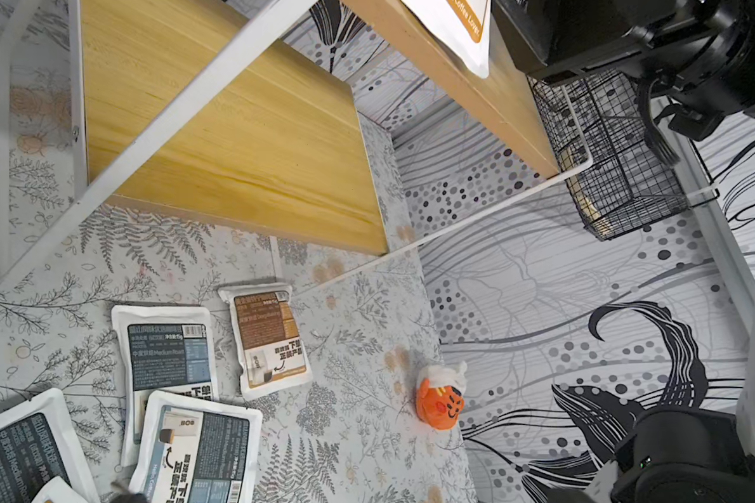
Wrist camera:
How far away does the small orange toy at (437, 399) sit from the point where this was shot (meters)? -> Looks like 0.659 m.
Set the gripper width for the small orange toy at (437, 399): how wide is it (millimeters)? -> It measures about 74 mm.
